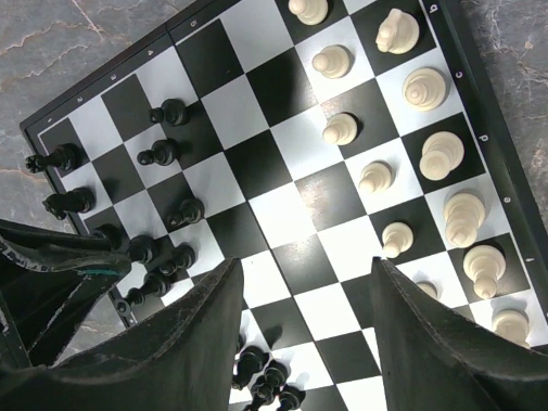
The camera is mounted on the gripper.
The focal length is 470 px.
Along the camera's viewing axis, the spot at (531, 118) is 216mm out.
Seen from the camera, the spot at (128, 80) lies at a depth of 286mm.
Measured from the camera, the spot at (158, 56) is 273mm away.
Between the spot at (22, 79) and the spot at (447, 325), the more distant from the lens is the spot at (22, 79).
The distance from the camera to the spot at (544, 161) is 218mm.
From where the picture was taken, the spot at (13, 351) is about 208mm away.
